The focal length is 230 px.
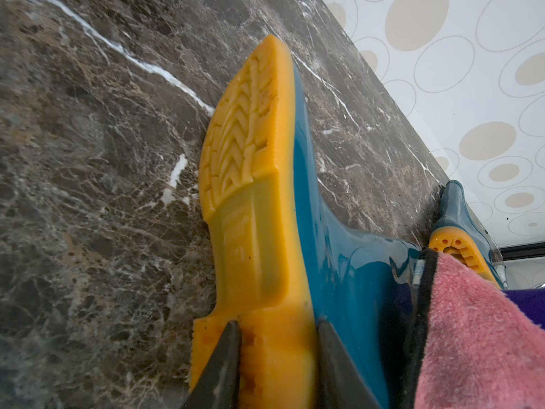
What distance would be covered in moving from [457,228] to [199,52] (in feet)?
1.374

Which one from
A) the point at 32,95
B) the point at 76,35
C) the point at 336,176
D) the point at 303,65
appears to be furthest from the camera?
the point at 303,65

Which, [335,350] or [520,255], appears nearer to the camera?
[335,350]

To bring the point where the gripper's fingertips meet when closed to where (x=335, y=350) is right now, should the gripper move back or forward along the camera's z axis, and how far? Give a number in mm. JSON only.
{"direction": "back", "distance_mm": 21}

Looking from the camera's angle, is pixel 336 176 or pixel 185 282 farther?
pixel 336 176

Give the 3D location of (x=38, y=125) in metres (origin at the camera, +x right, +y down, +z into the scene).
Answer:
(-0.126, -0.040, 0.125)

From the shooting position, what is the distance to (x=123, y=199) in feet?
0.454

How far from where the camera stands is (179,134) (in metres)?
0.173

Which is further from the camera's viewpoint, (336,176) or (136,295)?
(336,176)

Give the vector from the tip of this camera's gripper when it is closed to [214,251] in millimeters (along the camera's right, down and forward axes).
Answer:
(-35, -26, 35)

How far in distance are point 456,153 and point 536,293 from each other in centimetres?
47.5

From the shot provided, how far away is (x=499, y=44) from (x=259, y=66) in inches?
22.01

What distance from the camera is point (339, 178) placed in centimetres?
28.0

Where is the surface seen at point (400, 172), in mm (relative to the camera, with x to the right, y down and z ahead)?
(231, -54, 408)

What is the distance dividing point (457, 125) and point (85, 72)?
699 mm

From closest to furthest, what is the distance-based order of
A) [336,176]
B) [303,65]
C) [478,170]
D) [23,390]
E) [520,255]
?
[23,390]
[336,176]
[303,65]
[478,170]
[520,255]

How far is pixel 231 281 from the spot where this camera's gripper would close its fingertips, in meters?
0.031

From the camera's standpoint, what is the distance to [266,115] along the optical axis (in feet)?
0.380

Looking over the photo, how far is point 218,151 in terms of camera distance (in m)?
0.139

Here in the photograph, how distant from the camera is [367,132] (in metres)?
0.369

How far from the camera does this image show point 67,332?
109 millimetres

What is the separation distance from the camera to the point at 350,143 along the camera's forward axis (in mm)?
323

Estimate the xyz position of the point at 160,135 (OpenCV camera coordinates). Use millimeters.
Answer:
(-79, -46, 164)

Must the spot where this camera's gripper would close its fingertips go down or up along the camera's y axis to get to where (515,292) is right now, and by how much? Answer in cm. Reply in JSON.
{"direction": "down", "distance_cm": 3.7}

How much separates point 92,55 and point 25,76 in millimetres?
40

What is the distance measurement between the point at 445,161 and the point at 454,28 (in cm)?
30.5

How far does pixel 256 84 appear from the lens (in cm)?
13.0
